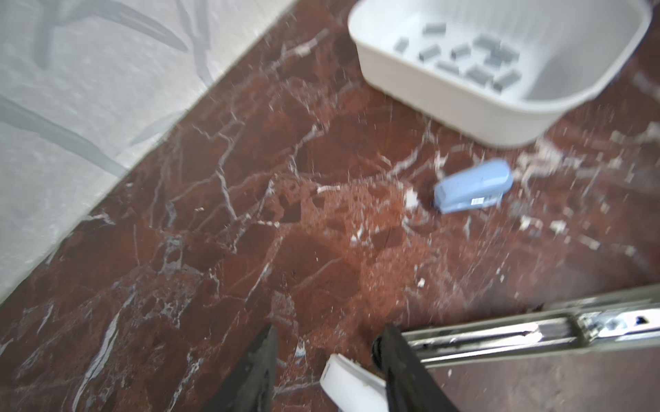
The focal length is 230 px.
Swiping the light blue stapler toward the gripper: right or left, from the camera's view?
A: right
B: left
B
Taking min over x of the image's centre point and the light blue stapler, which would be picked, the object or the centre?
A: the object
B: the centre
B
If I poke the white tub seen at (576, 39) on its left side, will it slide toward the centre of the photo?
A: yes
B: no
B
